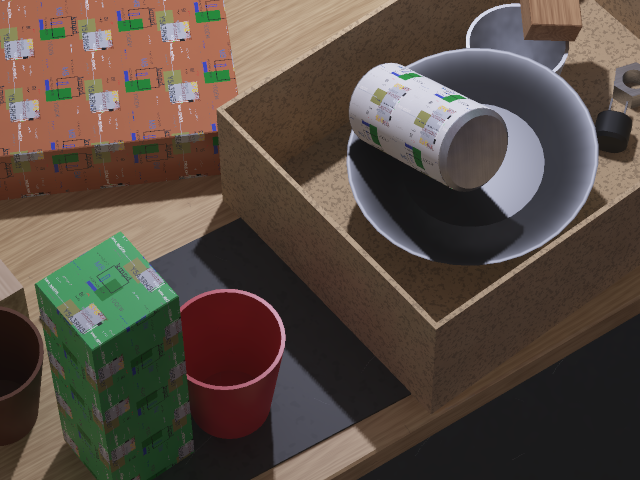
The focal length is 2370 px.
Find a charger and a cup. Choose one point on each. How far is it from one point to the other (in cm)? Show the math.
Charger: pixel (613, 130), depth: about 191.9 cm
Cup: pixel (231, 356), depth: about 180.6 cm
Offset across the image: about 35.4 cm
Depth offset = 191.9 - 180.6 = 11.3 cm
Straight-line distance = sqrt(offset across the image^2 + depth offset^2) = sqrt(35.4^2 + 11.3^2) = 37.2 cm
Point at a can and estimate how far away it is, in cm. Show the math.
Position in the image: (428, 126)
Opposite edges: (354, 90), (501, 164)
Span in pixels = sqrt((501 - 354)^2 + (164 - 90)^2) = 165 px
Physical span: about 13.2 cm
Distance from the camera = focal length * physical span / span in pixels = 2370 * 13.2 / 165 = 189.6 cm
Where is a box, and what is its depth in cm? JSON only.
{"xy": [117, 362], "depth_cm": 161.4}
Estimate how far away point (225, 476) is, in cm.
176.9
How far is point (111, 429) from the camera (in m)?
1.673
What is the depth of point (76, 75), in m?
1.918
